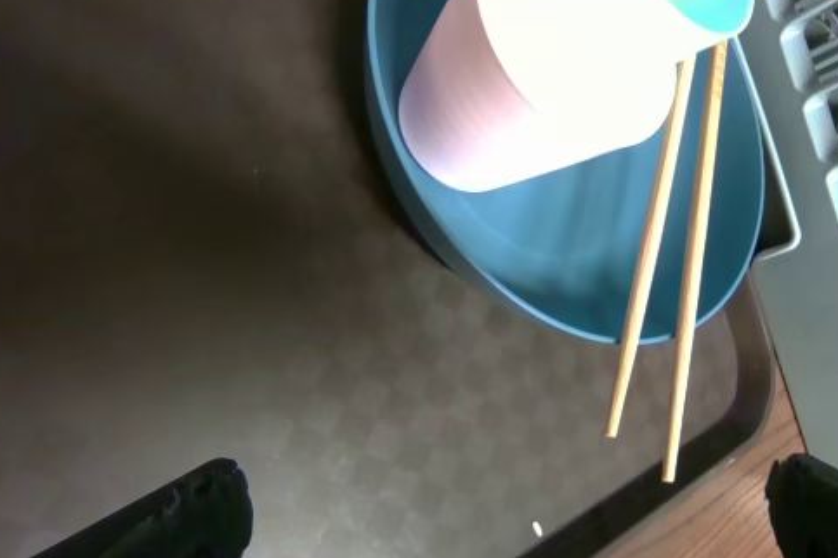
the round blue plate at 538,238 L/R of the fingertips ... right
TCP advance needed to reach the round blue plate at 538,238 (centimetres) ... 16.5
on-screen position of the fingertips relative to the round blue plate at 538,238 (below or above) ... below
